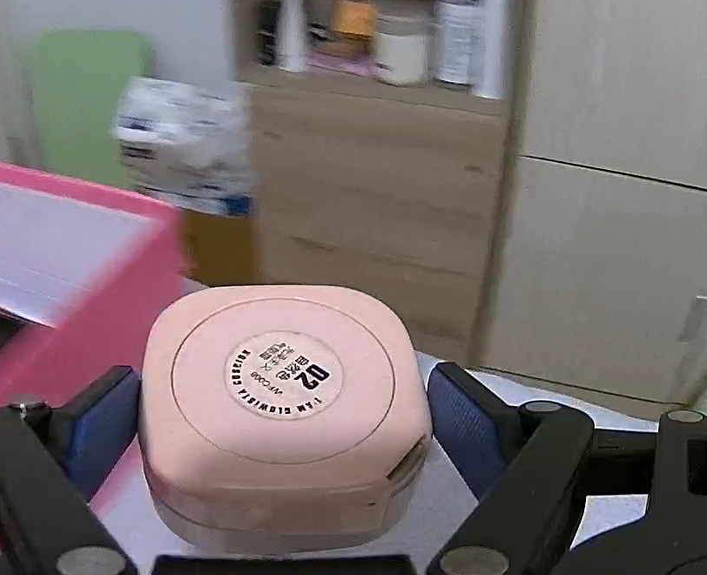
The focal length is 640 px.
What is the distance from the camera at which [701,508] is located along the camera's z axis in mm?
66

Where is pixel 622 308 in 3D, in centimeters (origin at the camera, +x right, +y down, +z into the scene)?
(45.4, 4.2, 102.8)

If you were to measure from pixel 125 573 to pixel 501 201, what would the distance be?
40.18 inches

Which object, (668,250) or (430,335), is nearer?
(668,250)

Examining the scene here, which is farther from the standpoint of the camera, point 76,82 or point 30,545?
point 76,82

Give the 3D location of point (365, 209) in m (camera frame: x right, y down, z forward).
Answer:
(0.021, -0.134, 1.118)

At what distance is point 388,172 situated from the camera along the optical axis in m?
1.063

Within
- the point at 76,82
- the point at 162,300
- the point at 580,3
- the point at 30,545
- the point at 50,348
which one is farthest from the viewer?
the point at 76,82

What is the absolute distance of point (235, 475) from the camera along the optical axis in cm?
10.6

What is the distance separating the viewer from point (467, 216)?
105.8 centimetres

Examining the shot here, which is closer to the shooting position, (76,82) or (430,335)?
(430,335)

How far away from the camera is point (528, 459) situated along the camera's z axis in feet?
0.268

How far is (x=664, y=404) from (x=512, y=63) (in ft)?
2.230

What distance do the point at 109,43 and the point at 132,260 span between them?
1402 millimetres

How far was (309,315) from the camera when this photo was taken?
12.9 centimetres

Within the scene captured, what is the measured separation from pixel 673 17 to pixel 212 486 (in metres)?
0.890

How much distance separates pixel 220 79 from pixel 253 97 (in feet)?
1.363

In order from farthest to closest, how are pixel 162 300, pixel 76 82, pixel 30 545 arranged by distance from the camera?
pixel 76 82 → pixel 162 300 → pixel 30 545

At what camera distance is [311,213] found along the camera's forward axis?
3.810 feet

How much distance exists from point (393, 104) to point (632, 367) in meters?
0.623

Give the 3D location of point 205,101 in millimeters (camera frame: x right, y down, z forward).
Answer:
(-305, -388, 1294)

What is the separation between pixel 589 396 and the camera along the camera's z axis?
1.159 metres

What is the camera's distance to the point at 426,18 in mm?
973
